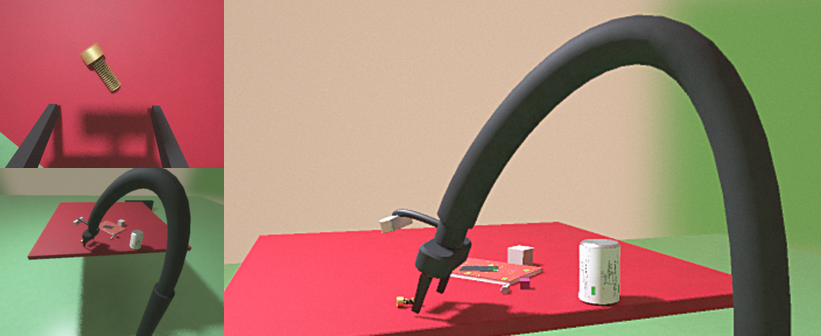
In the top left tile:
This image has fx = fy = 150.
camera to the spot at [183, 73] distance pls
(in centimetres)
approximately 14 cm
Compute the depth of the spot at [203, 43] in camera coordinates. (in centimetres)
approximately 14 cm
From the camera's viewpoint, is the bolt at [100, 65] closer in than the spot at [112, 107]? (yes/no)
yes
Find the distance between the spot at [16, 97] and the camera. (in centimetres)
approximately 14 cm
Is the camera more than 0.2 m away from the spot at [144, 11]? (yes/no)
no
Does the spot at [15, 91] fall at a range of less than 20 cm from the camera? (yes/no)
yes
